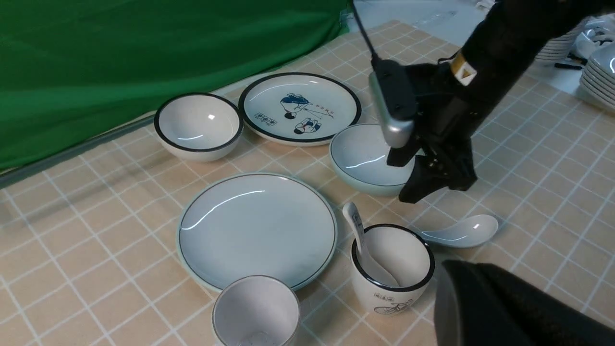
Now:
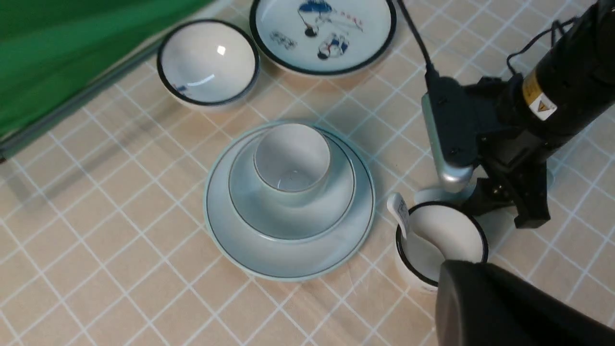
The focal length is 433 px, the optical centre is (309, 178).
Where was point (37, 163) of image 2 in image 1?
[26, 194]
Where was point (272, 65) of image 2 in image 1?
[254, 134]
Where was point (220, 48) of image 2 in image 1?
[210, 116]
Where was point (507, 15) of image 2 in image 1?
hidden
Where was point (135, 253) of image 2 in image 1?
[103, 272]
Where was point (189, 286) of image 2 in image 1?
[151, 304]
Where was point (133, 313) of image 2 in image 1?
[90, 325]
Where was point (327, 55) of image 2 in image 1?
[302, 131]
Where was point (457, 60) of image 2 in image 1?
hidden
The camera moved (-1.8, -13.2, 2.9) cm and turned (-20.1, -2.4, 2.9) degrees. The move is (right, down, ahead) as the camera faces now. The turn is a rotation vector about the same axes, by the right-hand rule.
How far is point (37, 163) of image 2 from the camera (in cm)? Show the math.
Same point in image 1: (26, 194)
Lens distortion: small
Without the rotation = (26, 194) rotated by (20.1, 2.4, -2.9) degrees = (37, 54)
Disparity in y = 54 − 163 = -109 px
Pixels from centre = 54 − 178 = -124 px
Depth = (focal length × move down − pixels from centre × move ahead) / disparity = (433 × (-13.2) − (-124) × 2.9) / (-109) = (-5715.6 − (-359.6)) / (-109) = -5356 / (-109) = 49.1 cm
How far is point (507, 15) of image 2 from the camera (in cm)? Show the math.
Same point in image 1: hidden, so can't triangulate
Depth ≈ 60.0 cm
